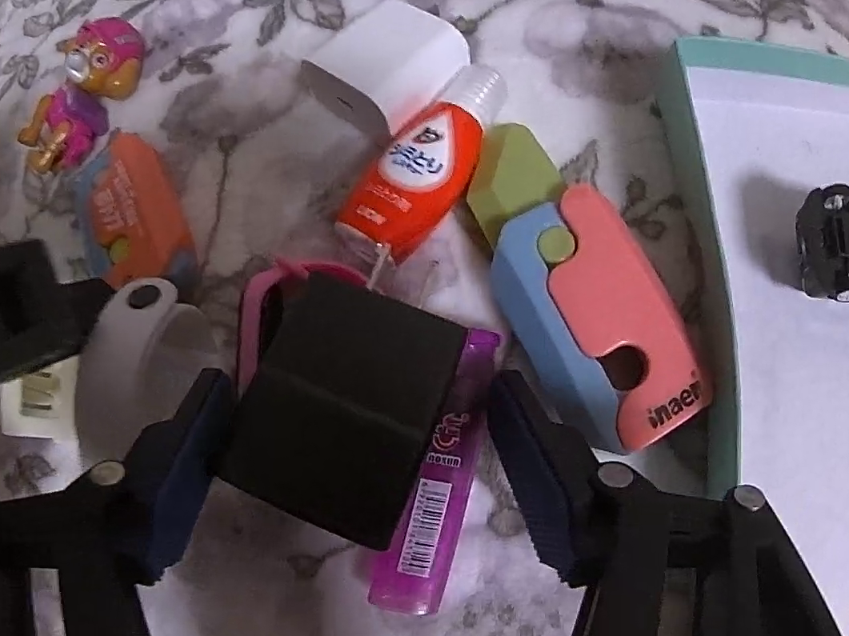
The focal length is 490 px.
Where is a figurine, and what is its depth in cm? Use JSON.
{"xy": [104, 57], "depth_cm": 19.5}
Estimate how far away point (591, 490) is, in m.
0.068
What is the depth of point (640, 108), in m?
0.148
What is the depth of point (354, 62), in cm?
14.9
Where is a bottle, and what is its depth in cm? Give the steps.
Location: (406, 194)
Endpoints: (396, 137), (462, 193)
Size in pixels = √((462 − 396)² + (193 − 137)²) = 87 px
Physical size ≈ 2.6 cm
Distance from the camera = focal length × physical size / size in pixels = 490 × 2.6 / 87 = 14.6 cm
